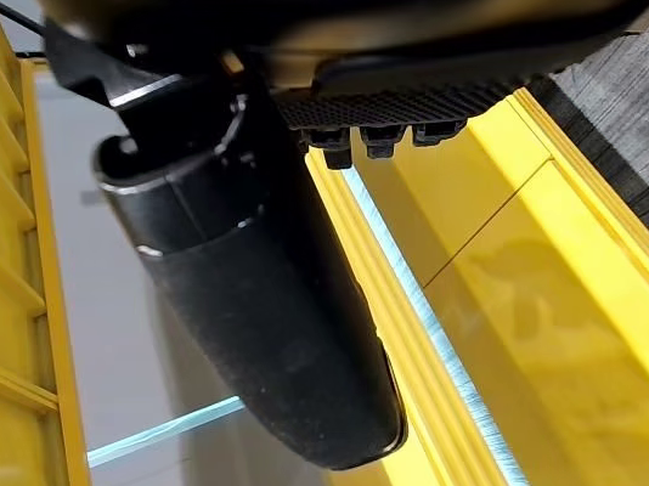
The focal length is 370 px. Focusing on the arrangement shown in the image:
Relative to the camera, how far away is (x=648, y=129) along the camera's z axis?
1.928ft

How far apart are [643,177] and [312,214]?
779 millimetres

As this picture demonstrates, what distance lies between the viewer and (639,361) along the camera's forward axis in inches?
18.73

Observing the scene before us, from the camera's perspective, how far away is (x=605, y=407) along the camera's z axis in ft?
1.738

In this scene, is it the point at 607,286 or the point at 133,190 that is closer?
the point at 133,190

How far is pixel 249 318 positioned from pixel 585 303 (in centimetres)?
63.2

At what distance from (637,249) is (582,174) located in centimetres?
13.1

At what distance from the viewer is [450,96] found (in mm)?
64

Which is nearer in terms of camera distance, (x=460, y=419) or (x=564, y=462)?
(x=460, y=419)

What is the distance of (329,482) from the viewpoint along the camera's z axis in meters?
0.572

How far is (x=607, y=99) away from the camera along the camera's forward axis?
63.9 centimetres

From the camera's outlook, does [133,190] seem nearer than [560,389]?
Yes

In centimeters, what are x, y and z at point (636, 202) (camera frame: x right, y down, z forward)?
(55.5, -7.3, 62.1)

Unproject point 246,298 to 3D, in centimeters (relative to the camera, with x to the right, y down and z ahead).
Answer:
(-1.4, 1.0, 6.5)

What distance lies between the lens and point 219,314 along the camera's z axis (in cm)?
6.6

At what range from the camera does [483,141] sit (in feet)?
2.185

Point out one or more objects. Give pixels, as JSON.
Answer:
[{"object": "thumbs", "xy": [264, 309]}]

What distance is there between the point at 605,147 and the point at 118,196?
83.2 cm
